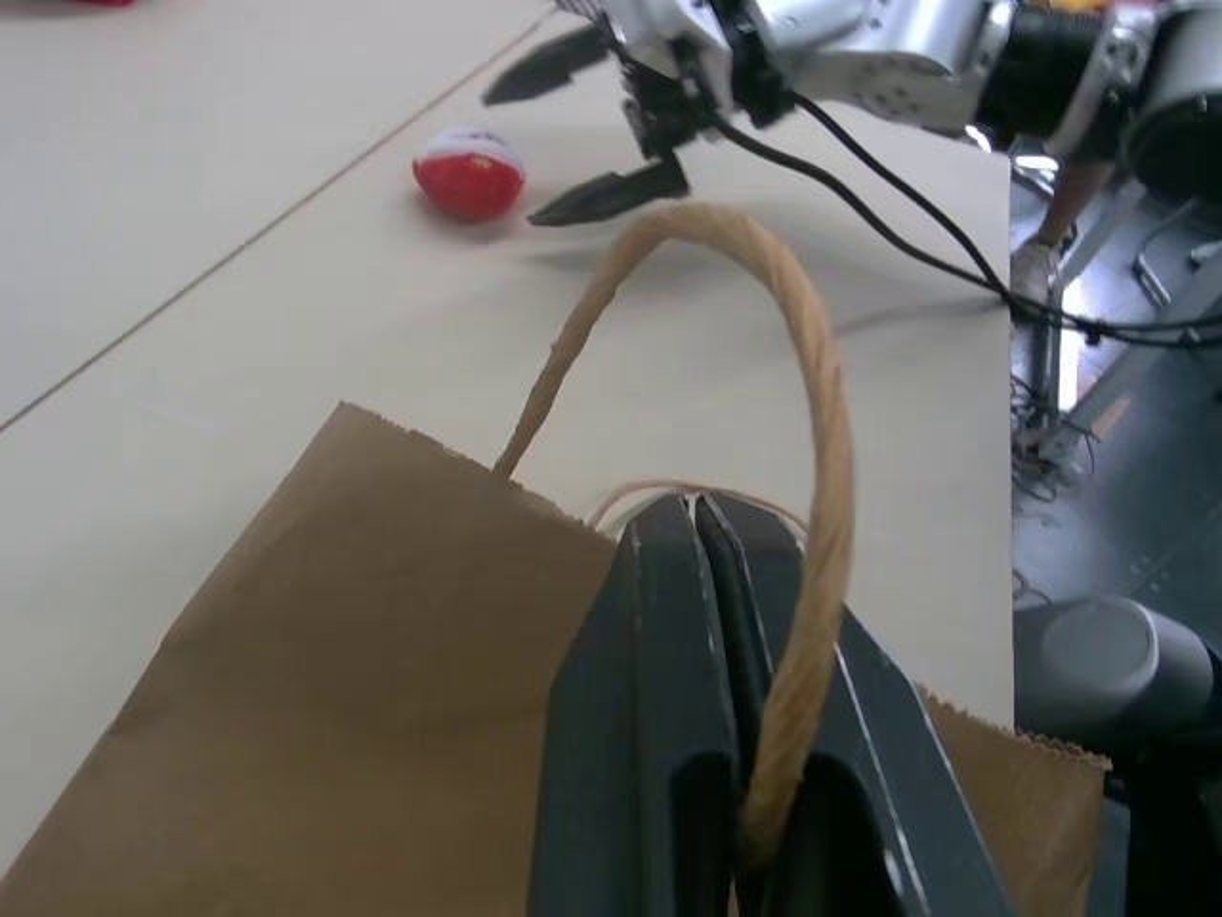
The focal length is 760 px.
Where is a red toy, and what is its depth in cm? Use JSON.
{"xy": [468, 170], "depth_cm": 40.4}
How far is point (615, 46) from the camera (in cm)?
35.4
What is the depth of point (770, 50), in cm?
34.3
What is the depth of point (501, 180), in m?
0.409
